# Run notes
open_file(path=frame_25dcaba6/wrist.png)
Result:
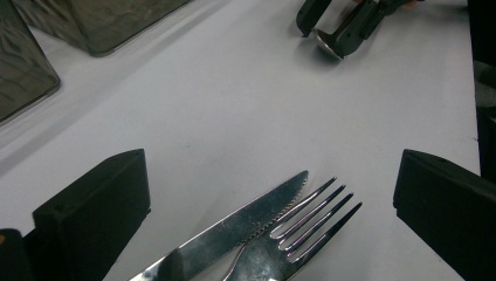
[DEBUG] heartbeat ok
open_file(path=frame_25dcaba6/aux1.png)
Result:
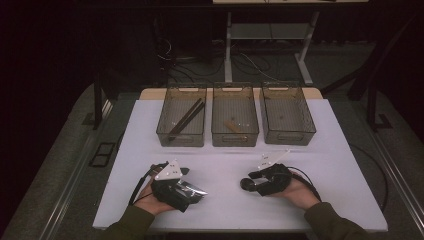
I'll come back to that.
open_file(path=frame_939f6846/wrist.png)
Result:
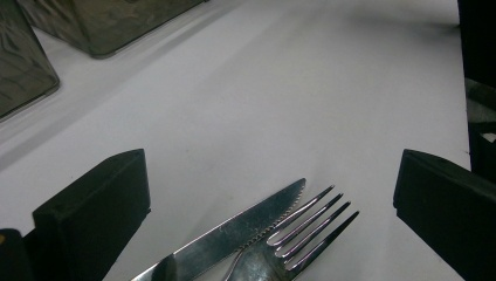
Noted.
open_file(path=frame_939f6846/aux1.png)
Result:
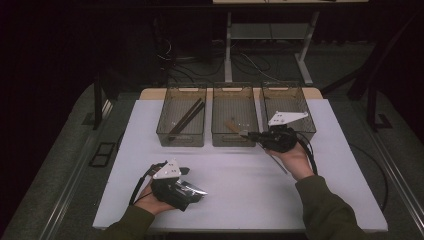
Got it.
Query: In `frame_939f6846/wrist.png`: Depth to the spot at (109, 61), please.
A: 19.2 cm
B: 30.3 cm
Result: A: 19.2 cm
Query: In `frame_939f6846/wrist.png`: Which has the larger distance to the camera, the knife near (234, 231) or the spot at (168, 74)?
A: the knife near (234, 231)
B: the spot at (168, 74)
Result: B: the spot at (168, 74)
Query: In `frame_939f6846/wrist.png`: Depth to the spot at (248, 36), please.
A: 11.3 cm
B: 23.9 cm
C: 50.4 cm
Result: B: 23.9 cm
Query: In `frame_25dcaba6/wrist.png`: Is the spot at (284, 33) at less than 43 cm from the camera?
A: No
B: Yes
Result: B: Yes
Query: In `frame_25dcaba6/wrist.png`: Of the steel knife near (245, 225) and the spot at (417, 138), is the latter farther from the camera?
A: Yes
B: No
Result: A: Yes
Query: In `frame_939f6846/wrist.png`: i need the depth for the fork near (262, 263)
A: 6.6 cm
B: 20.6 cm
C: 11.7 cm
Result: C: 11.7 cm
